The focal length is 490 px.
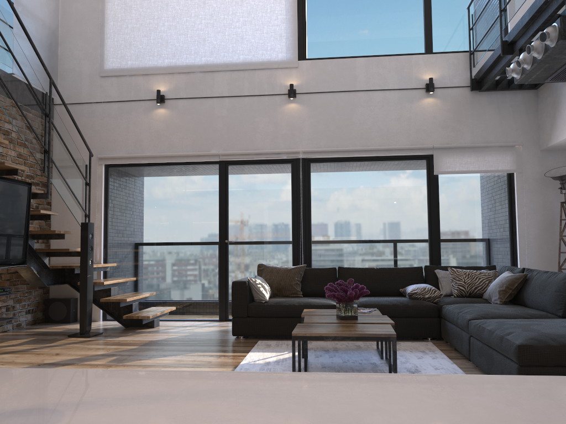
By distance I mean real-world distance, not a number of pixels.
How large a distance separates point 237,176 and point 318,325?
3.29 m

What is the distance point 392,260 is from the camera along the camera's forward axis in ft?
19.8

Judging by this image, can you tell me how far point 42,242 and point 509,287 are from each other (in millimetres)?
5444

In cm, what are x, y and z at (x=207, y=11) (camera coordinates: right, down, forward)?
(-99, -272, 640)

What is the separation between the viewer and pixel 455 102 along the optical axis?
6.01m

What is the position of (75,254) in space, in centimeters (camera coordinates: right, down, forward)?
(-229, 38, 541)

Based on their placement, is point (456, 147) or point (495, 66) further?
point (456, 147)

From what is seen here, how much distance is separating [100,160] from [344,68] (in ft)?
11.1

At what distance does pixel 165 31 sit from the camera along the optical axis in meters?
6.44

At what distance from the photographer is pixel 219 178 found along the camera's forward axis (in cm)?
630

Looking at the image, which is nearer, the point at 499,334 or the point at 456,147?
the point at 499,334

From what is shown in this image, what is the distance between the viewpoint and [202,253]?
6.28m

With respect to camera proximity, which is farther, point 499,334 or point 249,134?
point 249,134

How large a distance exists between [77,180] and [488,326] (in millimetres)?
4238

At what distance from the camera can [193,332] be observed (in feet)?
17.5

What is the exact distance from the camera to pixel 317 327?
10.8 ft

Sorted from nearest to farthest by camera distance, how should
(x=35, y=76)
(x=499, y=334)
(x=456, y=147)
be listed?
(x=499, y=334) < (x=35, y=76) < (x=456, y=147)

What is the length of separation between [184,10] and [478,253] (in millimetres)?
4871

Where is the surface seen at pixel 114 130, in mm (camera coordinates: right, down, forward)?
(-2210, -1177, 6436)

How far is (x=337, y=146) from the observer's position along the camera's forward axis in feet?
20.1

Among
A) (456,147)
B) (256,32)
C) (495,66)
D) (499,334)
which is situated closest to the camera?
(499,334)

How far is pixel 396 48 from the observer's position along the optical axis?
244 inches

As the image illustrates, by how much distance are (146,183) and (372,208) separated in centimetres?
295
